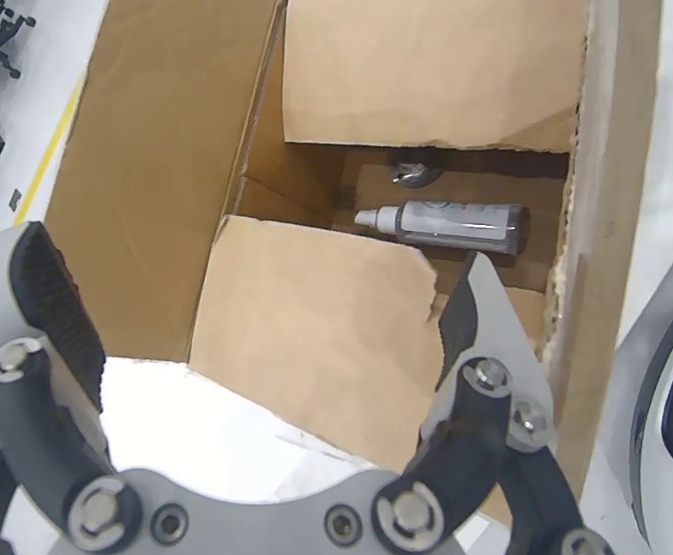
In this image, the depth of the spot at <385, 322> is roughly 24.0 centimetres.
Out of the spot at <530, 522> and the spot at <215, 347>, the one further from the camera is the spot at <215, 347>.
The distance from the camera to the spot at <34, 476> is 6.2 centimetres.
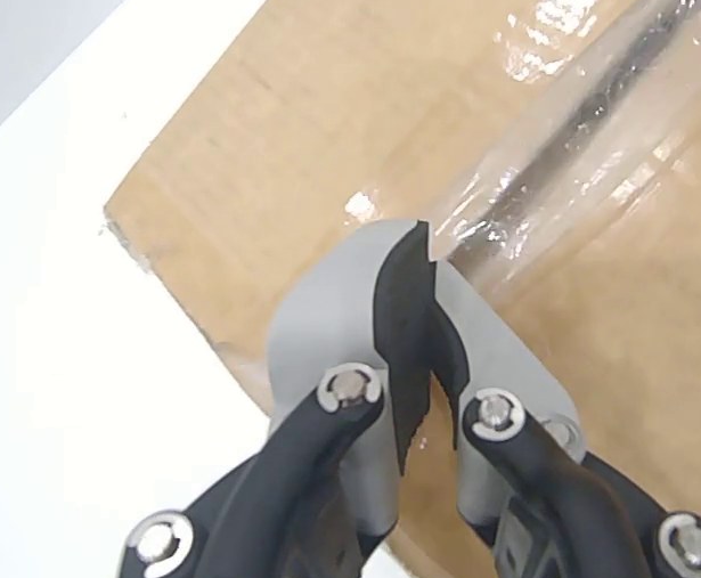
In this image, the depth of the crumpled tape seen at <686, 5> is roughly 13.3 centimetres.
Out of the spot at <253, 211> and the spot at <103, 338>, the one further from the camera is the spot at <103, 338>.
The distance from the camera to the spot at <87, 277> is 42.8 centimetres.
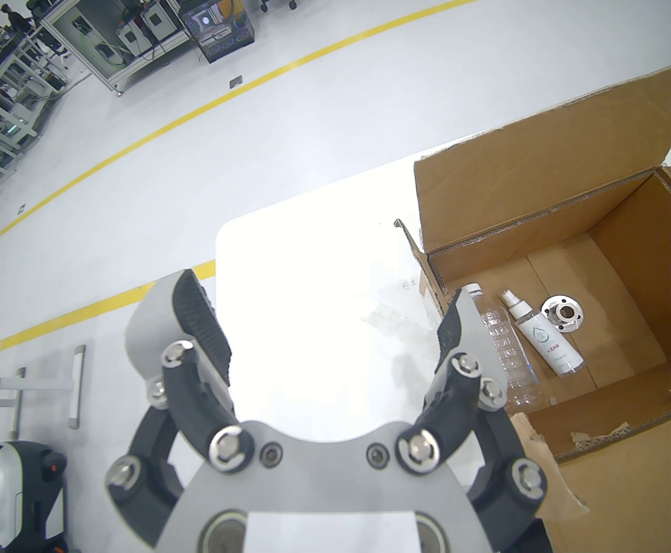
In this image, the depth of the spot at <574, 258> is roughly 38.7 centimetres.
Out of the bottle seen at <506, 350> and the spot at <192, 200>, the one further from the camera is the spot at <192, 200>.
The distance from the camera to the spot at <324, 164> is 140.2 centimetres.
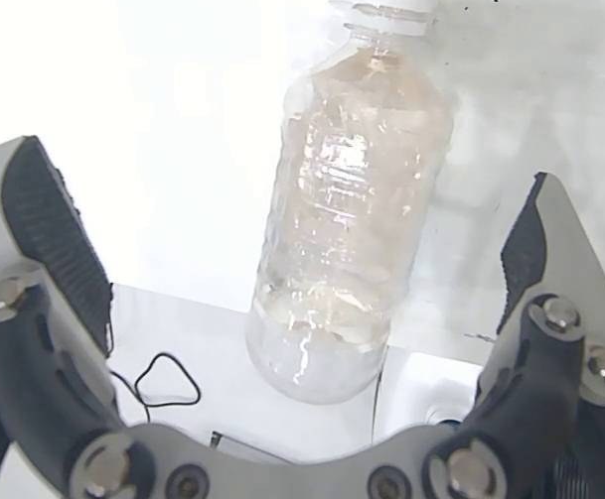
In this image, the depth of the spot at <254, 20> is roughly 20.5 centimetres.
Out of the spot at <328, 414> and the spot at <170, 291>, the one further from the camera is the spot at <328, 414>.
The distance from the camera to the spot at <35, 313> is 8.8 centimetres.
